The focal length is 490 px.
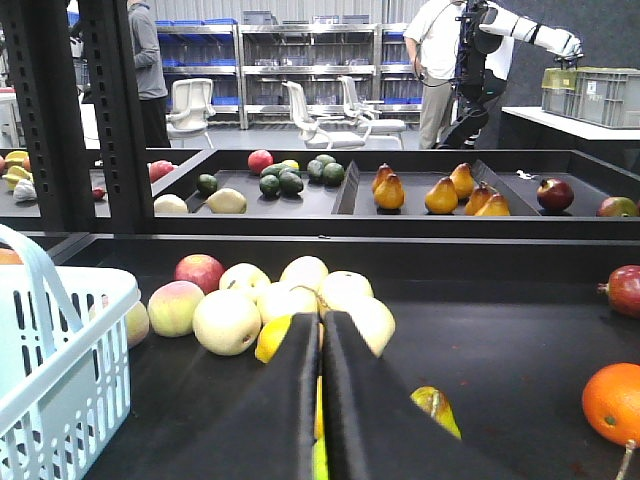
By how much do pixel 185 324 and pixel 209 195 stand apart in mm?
726

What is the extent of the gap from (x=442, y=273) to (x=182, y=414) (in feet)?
1.613

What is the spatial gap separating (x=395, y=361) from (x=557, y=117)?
88.72 inches

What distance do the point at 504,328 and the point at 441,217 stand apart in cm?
29.3

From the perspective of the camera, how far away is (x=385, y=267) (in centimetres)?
85.5

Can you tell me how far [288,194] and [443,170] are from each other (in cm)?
54.9

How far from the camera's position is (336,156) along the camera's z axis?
161.8 cm

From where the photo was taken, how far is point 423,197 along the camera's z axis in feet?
4.378

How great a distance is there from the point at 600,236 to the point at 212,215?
0.731m

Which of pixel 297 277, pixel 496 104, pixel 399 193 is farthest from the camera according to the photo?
pixel 496 104

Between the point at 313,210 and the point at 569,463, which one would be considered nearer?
the point at 569,463

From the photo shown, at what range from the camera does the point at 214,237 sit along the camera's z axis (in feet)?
2.839

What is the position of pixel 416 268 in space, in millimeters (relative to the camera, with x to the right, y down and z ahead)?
(171, 75, 852)

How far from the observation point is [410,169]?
63.49 inches

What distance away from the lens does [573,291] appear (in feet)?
2.645

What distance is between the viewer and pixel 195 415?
0.539 meters

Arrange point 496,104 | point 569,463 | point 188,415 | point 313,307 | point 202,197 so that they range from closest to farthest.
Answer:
1. point 569,463
2. point 188,415
3. point 313,307
4. point 202,197
5. point 496,104

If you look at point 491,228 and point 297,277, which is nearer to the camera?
point 297,277

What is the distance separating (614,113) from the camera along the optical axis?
2044 millimetres

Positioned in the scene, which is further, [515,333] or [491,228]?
[491,228]

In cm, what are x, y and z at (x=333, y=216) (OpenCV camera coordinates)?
(3.1, -1.7, 95.6)

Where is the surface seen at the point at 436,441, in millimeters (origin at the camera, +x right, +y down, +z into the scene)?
(16, 29, 67)

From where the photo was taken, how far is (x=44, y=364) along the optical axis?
14.30 inches
